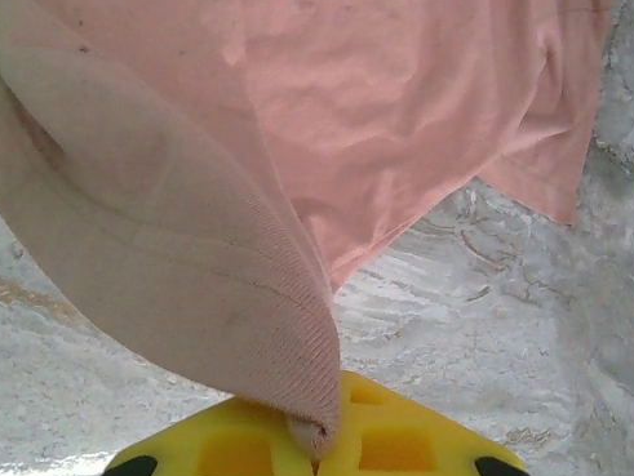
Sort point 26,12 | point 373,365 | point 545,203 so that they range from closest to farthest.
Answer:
point 26,12 → point 373,365 → point 545,203

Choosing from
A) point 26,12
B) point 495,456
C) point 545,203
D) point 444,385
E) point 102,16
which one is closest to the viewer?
point 495,456

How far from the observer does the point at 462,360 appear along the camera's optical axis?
0.368 m

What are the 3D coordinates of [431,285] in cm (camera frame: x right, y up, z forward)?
(7.8, -3.2, 35.0)

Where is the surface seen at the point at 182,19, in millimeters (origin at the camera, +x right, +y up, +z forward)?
(-67, 109, 246)

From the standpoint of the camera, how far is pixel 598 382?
1.474 ft

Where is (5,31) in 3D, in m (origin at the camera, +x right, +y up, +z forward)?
(-0.116, 0.077, 0.182)

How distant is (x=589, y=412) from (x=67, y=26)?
0.479m

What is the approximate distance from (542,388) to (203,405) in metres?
0.280

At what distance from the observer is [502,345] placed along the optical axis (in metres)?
0.387

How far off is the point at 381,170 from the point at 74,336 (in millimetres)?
191

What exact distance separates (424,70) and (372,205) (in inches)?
3.96

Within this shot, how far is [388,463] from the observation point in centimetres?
7.3

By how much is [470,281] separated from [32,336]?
0.277 m

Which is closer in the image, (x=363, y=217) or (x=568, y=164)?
(x=363, y=217)

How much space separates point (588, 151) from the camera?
428 mm

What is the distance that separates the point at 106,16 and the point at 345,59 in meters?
0.139

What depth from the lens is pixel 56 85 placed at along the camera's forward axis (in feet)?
0.552

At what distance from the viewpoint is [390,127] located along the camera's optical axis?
0.316 meters

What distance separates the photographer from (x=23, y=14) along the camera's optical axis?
0.188 meters

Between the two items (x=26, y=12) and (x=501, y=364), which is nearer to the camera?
(x=26, y=12)

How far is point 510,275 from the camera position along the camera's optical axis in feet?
1.271

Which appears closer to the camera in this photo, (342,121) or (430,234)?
(342,121)
